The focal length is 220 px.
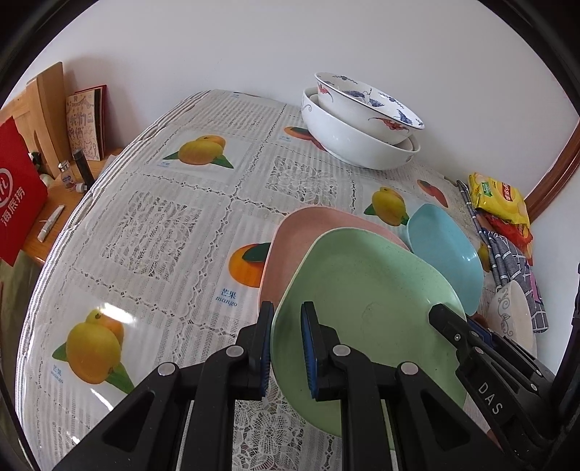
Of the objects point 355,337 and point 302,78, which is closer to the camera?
point 355,337

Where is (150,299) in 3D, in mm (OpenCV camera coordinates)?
(-103, 35, 143)

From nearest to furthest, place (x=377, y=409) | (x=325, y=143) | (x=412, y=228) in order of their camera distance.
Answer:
(x=377, y=409) < (x=412, y=228) < (x=325, y=143)

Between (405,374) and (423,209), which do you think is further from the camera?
(423,209)

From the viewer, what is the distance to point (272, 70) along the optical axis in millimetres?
319

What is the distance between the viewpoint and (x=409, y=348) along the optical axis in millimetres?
137

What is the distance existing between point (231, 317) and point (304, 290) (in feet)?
0.20

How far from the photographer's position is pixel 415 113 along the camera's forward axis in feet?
1.11

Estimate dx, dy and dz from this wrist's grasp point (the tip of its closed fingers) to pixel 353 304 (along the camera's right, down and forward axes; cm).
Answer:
(4.7, 0.2, 1.8)

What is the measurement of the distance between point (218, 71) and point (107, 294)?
438 mm

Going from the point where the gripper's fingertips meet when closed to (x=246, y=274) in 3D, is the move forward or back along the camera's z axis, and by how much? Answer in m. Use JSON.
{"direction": "forward", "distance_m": 0.046}

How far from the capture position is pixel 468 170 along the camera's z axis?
1.310 ft

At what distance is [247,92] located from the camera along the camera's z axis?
359 mm

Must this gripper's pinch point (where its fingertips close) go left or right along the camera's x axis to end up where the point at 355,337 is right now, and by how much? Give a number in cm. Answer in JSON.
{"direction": "right", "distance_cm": 4.7}

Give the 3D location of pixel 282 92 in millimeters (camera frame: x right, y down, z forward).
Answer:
(-7, -312, 355)

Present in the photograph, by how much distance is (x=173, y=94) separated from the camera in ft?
1.16

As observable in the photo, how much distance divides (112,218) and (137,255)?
5.6 centimetres

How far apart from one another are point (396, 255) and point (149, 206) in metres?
0.22

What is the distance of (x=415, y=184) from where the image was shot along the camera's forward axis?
12.92 inches

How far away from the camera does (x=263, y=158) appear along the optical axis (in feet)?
0.84

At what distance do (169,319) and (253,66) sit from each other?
17.31 inches

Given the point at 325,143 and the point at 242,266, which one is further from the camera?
the point at 325,143

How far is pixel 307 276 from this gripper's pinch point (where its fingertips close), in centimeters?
2.5

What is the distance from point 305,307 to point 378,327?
0.07m

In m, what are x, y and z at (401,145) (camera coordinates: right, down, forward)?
(0.175, -0.163, 0.278)

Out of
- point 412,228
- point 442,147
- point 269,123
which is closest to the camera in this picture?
point 412,228

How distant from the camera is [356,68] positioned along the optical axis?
0.29 m
